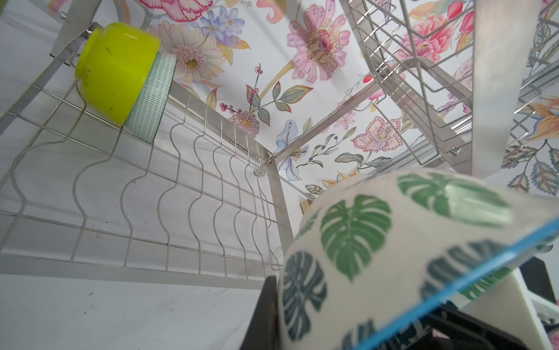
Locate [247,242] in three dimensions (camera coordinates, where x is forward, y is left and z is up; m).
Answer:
(0.388, 0.059, -0.115)

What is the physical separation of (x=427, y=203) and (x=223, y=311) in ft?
1.03

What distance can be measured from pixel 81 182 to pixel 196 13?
0.32 metres

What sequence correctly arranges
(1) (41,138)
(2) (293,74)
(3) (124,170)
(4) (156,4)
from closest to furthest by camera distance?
(1) (41,138) < (3) (124,170) < (4) (156,4) < (2) (293,74)

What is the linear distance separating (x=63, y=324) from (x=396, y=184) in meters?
0.27

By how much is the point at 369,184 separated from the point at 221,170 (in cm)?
39.8

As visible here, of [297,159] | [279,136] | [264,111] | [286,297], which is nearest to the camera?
[286,297]

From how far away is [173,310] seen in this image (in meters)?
0.25

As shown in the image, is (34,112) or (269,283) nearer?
(269,283)

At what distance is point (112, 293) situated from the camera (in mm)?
212

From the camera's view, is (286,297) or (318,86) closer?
(286,297)

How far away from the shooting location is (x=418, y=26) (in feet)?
1.47

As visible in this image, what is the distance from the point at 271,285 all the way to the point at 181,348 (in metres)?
0.23

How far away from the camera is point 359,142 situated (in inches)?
26.30

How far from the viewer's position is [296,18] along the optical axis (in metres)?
0.41

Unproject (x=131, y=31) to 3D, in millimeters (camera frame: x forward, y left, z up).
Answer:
(223, 157, 143)

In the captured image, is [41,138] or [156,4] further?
[156,4]

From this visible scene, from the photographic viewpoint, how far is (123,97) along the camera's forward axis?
21.9 centimetres

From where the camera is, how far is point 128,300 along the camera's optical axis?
21.8cm

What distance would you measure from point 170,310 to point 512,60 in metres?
0.35

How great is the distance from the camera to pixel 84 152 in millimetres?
251

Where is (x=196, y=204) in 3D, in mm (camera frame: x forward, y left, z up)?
(340, 133, -44)

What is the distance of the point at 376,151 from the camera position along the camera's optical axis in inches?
27.76
